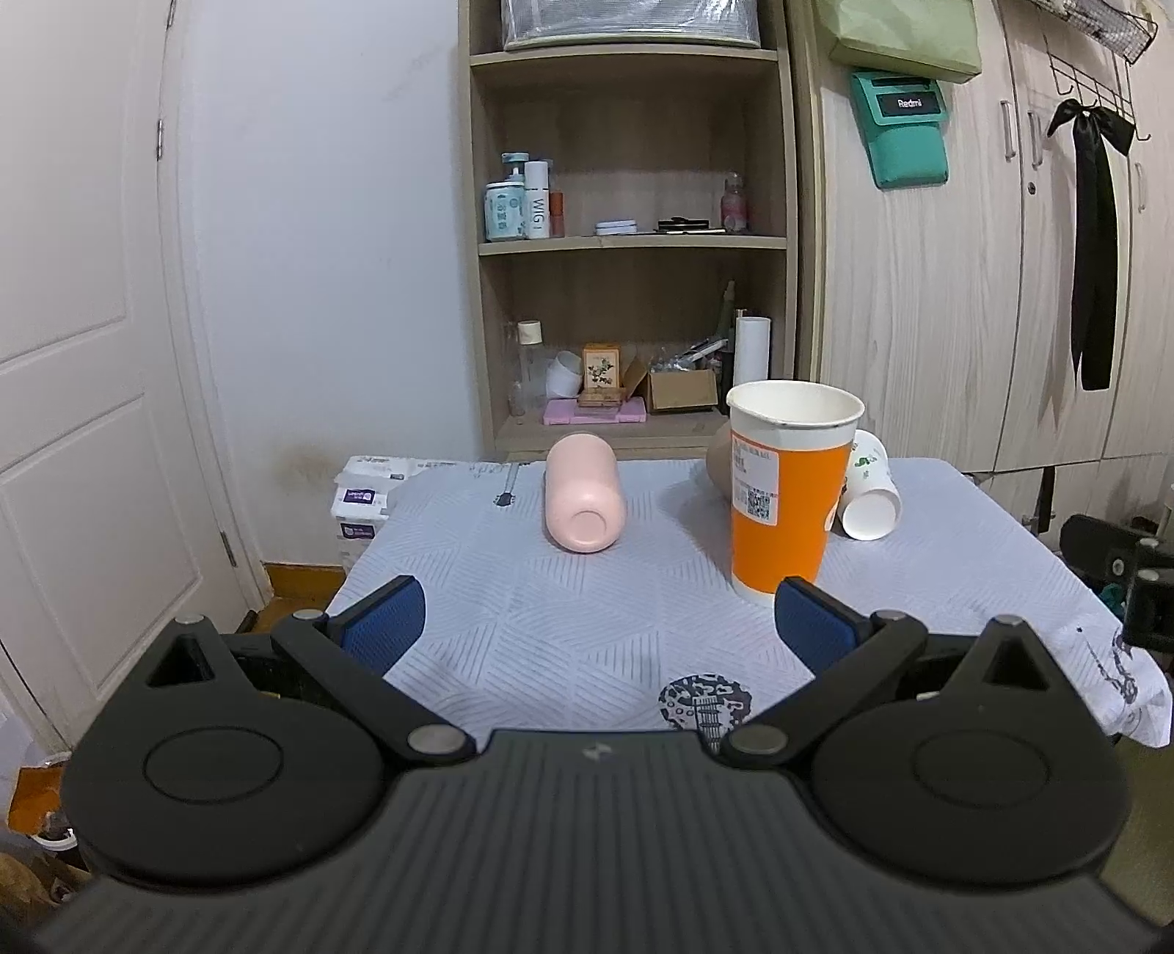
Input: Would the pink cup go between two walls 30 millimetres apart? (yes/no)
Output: No.
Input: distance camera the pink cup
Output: 390 millimetres.
